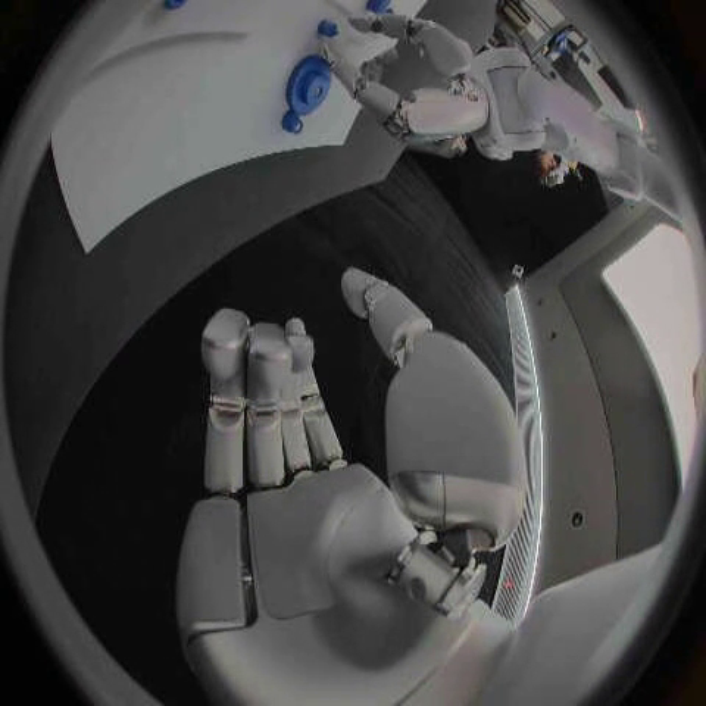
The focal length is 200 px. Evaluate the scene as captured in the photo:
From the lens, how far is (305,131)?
205 millimetres

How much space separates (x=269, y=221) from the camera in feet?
1.047

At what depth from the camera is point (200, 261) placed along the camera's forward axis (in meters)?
0.226

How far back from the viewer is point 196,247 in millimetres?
203

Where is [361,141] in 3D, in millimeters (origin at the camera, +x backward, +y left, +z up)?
(-347, -31, 376)

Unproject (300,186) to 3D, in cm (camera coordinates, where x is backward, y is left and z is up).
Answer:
(-31.5, 8.7, 24.8)

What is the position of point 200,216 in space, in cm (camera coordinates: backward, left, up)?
(-17.6, 17.4, 12.9)

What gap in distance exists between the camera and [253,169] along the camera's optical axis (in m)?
0.196

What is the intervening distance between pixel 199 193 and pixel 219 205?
0.133 feet

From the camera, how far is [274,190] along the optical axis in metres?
0.264

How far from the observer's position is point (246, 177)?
19.6cm

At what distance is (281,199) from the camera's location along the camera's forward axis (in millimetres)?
300

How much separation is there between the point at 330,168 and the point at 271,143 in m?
0.200

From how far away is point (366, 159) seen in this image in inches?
17.28

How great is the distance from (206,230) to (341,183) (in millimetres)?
367
